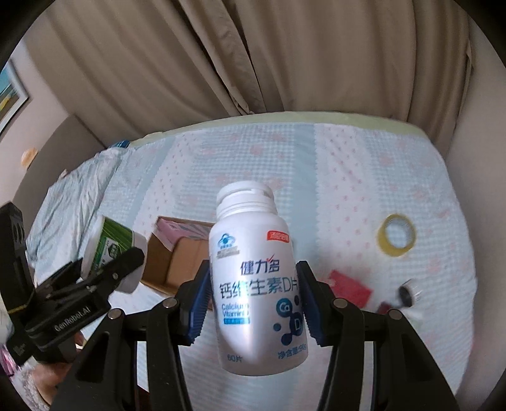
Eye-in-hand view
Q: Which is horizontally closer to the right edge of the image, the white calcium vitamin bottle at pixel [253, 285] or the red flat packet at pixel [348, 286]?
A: the red flat packet
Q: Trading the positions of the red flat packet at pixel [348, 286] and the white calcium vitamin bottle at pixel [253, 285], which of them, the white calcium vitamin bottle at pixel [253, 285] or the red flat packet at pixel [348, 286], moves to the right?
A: the white calcium vitamin bottle
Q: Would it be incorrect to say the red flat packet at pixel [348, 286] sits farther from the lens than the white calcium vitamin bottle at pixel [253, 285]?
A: no
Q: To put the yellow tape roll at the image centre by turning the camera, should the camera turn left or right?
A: right
